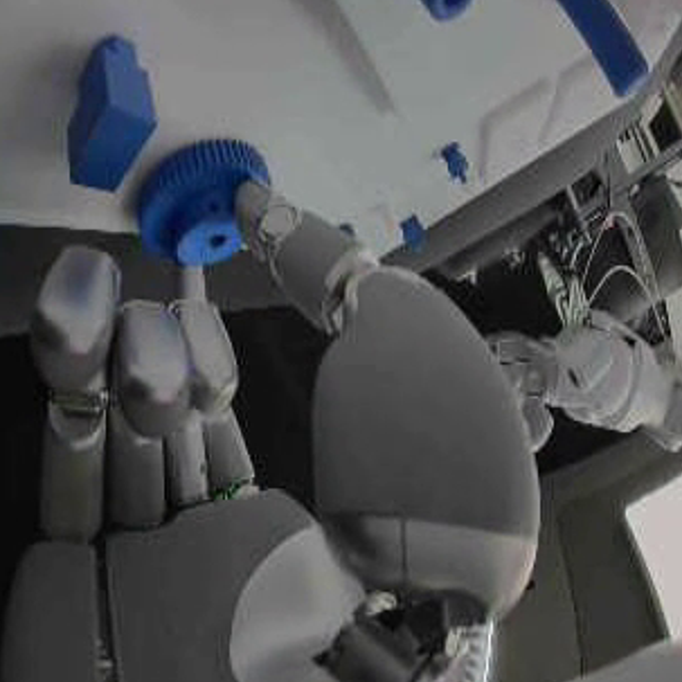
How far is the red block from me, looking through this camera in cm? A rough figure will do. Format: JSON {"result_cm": null}
At what distance from the camera does the blue block appear in cm? A rough figure will do. Format: JSON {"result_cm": 4}
